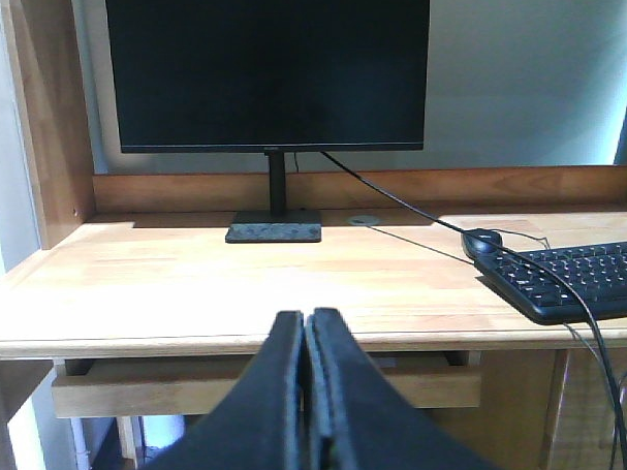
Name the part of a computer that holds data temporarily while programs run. RAM
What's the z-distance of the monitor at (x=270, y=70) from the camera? 87 cm.
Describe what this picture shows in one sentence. A light wooden desk holds a dark monitor on a stand, with a black keyboard, a mouse and some cables on the right, while dark gripper fingers reach in from the bottom.
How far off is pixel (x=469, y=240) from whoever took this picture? Roughly 84 cm from the viewpoint.
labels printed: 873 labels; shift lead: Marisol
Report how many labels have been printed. 873 labels
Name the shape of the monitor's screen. A wide rectangle
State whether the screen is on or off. The screen looks off, as it is completely dark.
